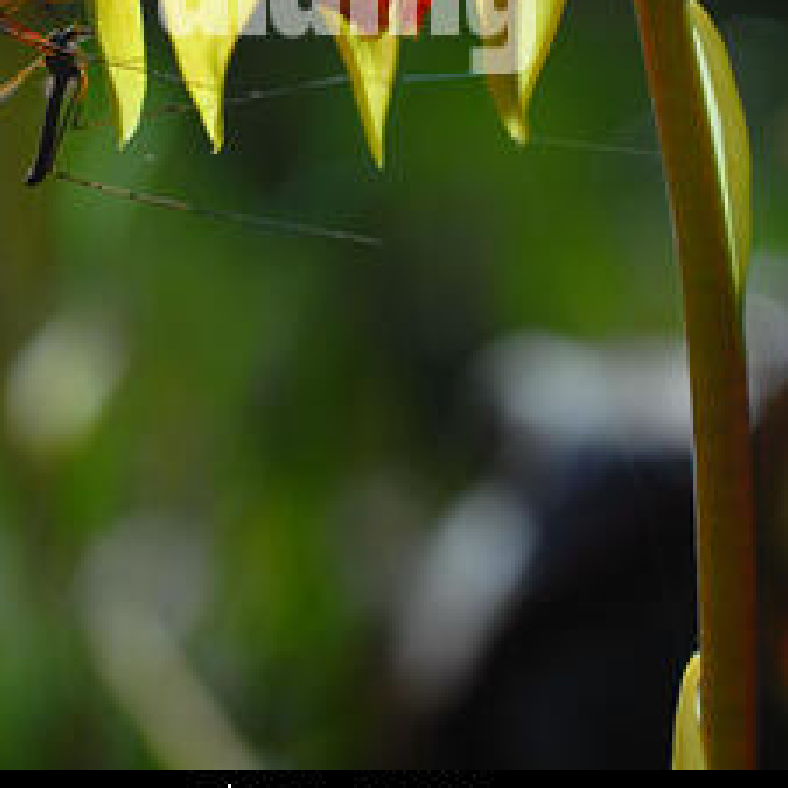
Query: The green stem at column 663, row 50 is how far from the camera? Roughly is fine. Tell me briefly.
Result: 174 mm from the camera.
Query: Depth estimate for the pointed green leaf at column 726, row 138, please. Roughly is fine. Tell me briefly.
Result: Approximately 182 mm.
Query: Need the pointed green leaf at column 726, row 138's length. Roughly is fine. Tell me briefly.
Result: It's 20 mm long.
Query: If you measured straight from the green stem at column 663, row 50 to the pointed green leaf at column 726, row 138 with a ruler, what would you get? Roughly is fine. Tell me briefly.
Result: Roughly 11 mm.
